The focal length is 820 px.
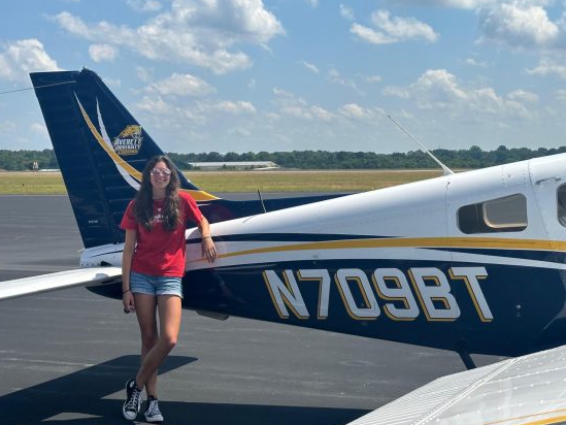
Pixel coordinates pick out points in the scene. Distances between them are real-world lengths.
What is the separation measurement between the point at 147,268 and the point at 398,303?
6.06 ft

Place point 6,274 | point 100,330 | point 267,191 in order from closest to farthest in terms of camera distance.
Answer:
point 100,330
point 6,274
point 267,191

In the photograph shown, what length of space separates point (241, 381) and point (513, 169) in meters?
3.11

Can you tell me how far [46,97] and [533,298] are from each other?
486cm

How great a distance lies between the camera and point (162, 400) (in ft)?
22.1

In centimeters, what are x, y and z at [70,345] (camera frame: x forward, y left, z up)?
(888, 230, -143)

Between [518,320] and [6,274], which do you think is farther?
[6,274]

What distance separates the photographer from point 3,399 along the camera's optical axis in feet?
22.3

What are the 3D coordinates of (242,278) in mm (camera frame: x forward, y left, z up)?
(6313, 309, -503)

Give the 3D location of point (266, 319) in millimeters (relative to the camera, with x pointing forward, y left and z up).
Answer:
(6268, 126, -814)

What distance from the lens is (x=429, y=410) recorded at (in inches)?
143

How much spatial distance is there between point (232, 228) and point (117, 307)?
5254 millimetres

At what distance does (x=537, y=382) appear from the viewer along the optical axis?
3.69 m

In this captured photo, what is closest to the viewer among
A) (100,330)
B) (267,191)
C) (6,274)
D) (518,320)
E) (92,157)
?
(518,320)

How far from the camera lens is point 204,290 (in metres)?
6.49

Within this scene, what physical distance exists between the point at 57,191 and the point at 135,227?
5494cm

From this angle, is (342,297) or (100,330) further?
(100,330)

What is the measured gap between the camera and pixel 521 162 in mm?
5791

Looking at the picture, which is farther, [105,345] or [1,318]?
[1,318]

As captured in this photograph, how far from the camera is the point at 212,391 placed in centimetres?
697

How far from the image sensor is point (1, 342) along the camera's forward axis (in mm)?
9009

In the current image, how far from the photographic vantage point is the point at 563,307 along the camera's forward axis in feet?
17.9

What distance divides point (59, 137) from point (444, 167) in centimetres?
366
